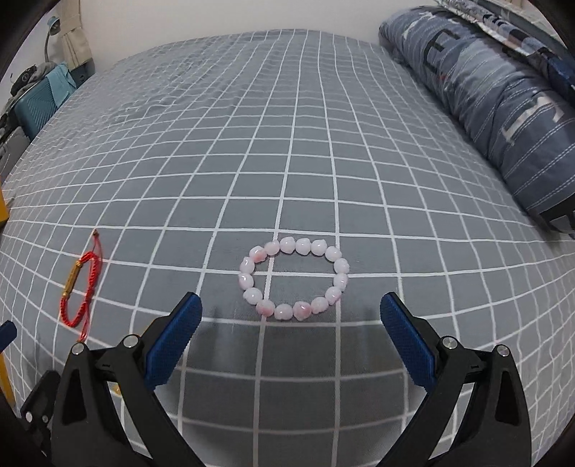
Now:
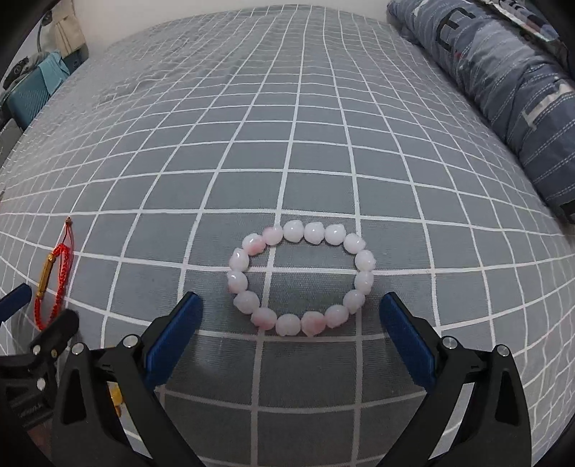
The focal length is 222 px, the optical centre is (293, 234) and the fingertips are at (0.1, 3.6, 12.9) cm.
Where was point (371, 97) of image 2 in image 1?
[357, 128]
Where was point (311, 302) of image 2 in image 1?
[301, 296]
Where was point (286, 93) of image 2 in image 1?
[282, 126]
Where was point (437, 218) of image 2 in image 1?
[406, 233]
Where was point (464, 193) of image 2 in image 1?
[433, 211]
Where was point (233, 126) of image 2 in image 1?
[238, 158]
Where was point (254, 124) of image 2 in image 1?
[256, 157]
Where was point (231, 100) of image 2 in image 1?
[235, 133]
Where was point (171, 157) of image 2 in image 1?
[188, 184]
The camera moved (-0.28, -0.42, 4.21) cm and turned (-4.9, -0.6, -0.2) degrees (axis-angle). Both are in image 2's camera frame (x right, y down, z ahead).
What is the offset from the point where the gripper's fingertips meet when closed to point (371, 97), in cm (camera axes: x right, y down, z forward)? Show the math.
In image 1: (357, 128)
Lens distortion: too large to triangulate
Depth ≈ 23.7 cm
Right of the camera ≈ 10.1 cm
Down from the camera ≈ -17.8 cm
Offset = (right, down, depth) - fingertips = (10.1, -17.8, 23.7) - (0.1, 3.6, 12.9) = (10.0, -21.4, 10.8) cm
If I closed now, would that point be between the fingertips? no
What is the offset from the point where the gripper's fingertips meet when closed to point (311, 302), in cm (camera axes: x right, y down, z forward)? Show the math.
In image 1: (301, 296)
Lens distortion: small
Corrected for the turn = (301, 296) rotated by (4.9, 0.6, 0.2) degrees = (303, 276)
Parallax in y = 276 - 302 = -26 px
Pixels from centre = 276 - 234 = 42 px
Depth = (focal length · move down - pixels from centre · move ahead) / parallax = (222 · (-0.42) - 42 · 4.21) / (-26) = (-93.24 - 176.82) / (-26) = -270.06 / (-26) = 10.4 cm
Right of the camera = (x - centre x) · depth / focal length = (311 - 293) · 10.4 / 222 = 0.8 cm
Down from the camera = (y - centre y) · depth / focal length = (302 - 234) · 10.4 / 222 = 3.2 cm
Offset = (right, down, depth) - fingertips = (0.8, 3.2, 10.4) - (0.1, 3.6, 12.9) = (0.7, -0.4, -2.5) cm
If I closed now, would that point be between the fingertips? yes
